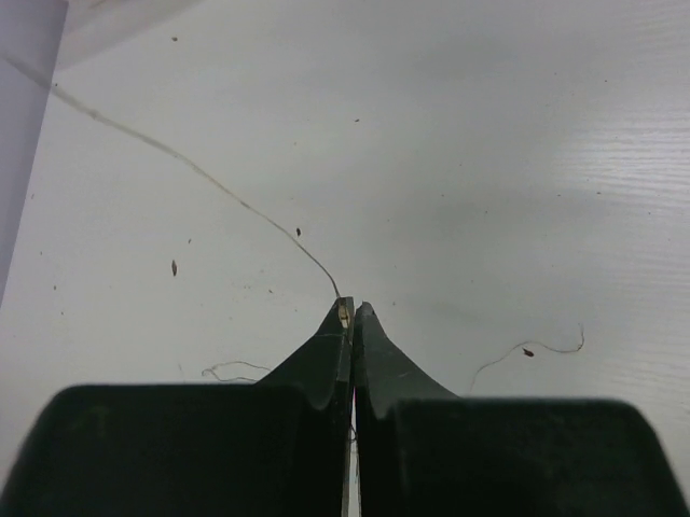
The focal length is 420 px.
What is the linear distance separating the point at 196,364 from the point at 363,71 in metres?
0.26

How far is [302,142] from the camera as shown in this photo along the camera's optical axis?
324 millimetres

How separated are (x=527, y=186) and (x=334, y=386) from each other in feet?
0.68

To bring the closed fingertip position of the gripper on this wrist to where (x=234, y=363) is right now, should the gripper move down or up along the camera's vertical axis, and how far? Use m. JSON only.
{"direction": "down", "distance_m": 0.061}

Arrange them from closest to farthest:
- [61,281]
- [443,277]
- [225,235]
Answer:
[443,277] → [225,235] → [61,281]

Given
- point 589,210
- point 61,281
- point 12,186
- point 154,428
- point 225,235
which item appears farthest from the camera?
point 12,186

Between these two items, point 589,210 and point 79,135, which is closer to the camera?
point 589,210

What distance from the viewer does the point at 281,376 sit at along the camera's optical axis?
83 millimetres

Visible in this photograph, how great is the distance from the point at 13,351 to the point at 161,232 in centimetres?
26.0

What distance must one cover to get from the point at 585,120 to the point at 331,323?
0.20 meters

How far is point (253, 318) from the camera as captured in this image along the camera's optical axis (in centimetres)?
32.1

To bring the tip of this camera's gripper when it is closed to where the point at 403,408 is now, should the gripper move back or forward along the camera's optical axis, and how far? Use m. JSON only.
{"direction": "back", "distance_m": 0.116}

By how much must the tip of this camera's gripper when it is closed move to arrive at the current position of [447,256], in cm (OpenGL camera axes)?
(5.9, 2.1, -11.0)

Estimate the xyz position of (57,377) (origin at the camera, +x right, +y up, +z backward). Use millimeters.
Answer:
(-300, -122, -427)

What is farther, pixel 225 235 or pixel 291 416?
pixel 225 235

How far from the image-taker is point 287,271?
313 millimetres

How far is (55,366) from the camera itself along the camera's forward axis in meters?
0.43

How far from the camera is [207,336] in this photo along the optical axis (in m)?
0.34

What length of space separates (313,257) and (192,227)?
13.0 cm

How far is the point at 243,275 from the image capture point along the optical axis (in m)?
0.33

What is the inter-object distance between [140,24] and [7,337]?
0.39 meters

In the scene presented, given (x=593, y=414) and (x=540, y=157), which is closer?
(x=593, y=414)

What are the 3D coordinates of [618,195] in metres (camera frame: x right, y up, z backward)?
(0.142, 0.034, -0.221)

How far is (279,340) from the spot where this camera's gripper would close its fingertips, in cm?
17.1

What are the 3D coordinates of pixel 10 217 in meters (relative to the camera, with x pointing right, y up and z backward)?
(-0.413, 0.051, -0.505)

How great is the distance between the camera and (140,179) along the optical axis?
1.346 ft

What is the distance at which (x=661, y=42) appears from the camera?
0.22 meters
